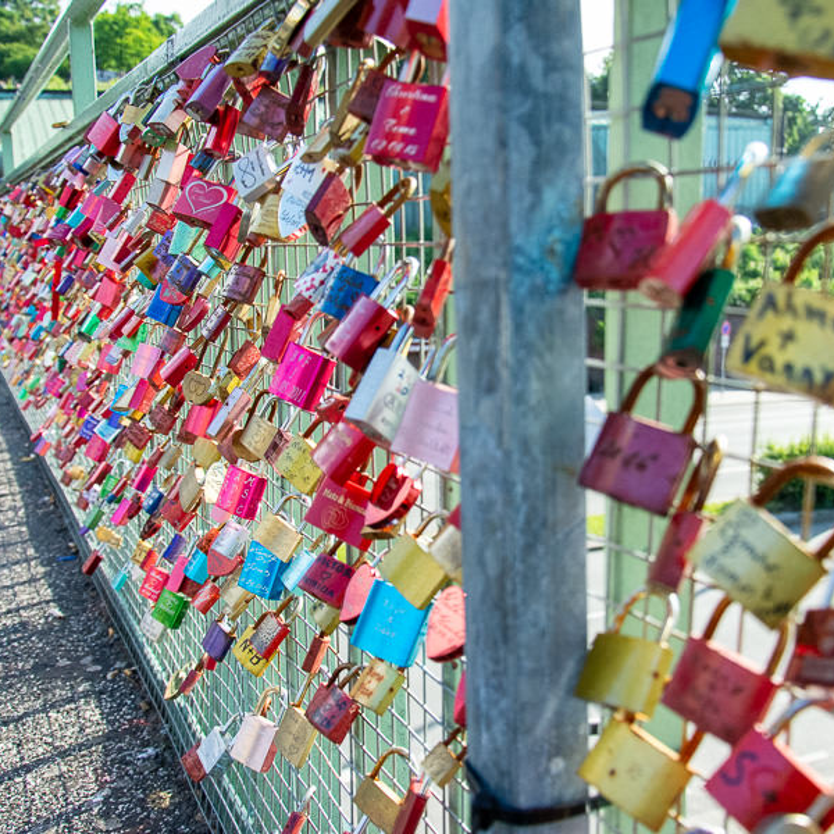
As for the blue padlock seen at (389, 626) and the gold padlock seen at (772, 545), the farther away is the blue padlock.
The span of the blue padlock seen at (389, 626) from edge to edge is 0.04 metres.
